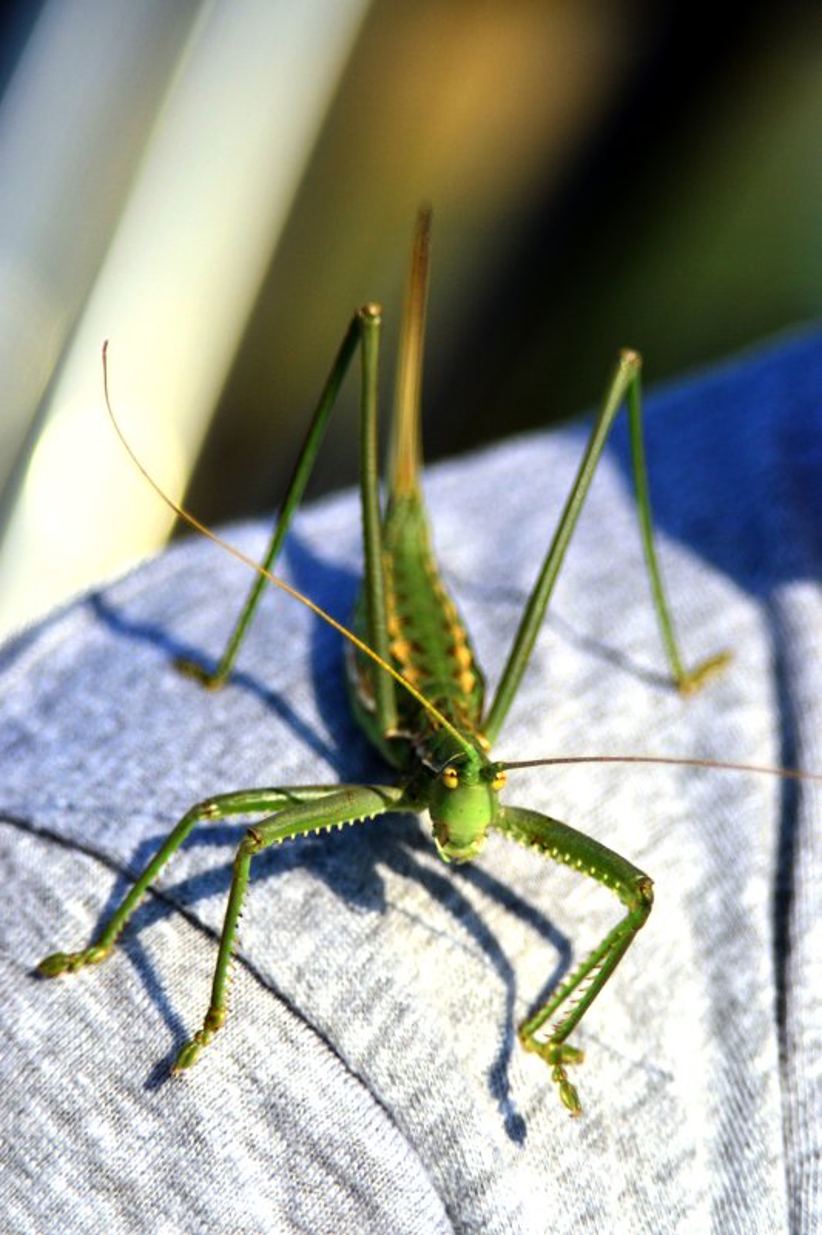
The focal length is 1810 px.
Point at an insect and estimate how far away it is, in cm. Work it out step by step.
Pixel: (421, 691)
Edges: (427, 216), (569, 1110)
Size in pixels = sqrt((569 - 427)^2 + (1110 - 216)^2) = 905 px
Physical size: about 9.8 cm
Depth = focal length * physical size / size in pixels = 1810 * 9.8 / 905 = 19.6 cm
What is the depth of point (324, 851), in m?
0.186
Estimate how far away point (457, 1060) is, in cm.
17.0
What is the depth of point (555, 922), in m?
0.188
